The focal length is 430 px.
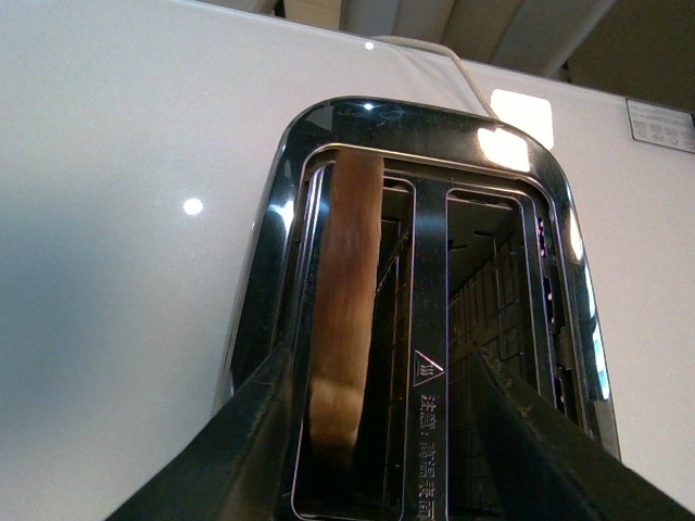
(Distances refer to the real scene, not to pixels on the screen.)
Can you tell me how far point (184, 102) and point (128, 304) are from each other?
0.745 ft

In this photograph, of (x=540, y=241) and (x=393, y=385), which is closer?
(x=393, y=385)

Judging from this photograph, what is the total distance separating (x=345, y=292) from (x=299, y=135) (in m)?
0.092

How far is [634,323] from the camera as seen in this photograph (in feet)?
1.357

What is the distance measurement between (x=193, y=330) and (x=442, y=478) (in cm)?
25.9

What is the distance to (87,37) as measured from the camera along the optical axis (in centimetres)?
47.5

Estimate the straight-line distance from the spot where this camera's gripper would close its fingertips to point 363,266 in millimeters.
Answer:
61

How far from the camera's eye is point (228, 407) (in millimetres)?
77

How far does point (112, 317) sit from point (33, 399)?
0.077 meters

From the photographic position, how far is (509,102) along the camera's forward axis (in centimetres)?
52.1

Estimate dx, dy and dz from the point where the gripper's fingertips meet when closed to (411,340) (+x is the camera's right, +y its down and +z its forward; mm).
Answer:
(17, 6, 66)

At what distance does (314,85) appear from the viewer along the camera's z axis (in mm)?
487

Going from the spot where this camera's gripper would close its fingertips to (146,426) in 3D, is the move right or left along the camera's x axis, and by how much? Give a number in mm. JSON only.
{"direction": "left", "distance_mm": 157}

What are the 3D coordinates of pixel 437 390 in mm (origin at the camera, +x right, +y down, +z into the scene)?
(33, 46, 160)

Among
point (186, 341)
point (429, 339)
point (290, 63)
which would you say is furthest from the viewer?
point (290, 63)

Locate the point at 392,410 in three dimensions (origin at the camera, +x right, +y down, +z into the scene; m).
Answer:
(0.017, 0.056, 0.166)

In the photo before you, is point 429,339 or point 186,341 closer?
point 429,339

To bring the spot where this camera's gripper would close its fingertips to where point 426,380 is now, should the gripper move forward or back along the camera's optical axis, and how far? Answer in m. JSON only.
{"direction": "forward", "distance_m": 0.060}

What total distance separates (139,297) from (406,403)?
281mm

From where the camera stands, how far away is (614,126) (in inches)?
20.94

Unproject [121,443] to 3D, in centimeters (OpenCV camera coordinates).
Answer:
(-16.4, 12.9, 31.0)

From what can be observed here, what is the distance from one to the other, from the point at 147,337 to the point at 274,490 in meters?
0.298

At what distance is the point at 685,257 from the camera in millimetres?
459

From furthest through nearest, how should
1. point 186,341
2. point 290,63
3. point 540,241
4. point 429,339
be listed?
point 290,63 > point 186,341 > point 540,241 > point 429,339

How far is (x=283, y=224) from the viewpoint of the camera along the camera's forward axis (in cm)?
18.3

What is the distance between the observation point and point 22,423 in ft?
1.007
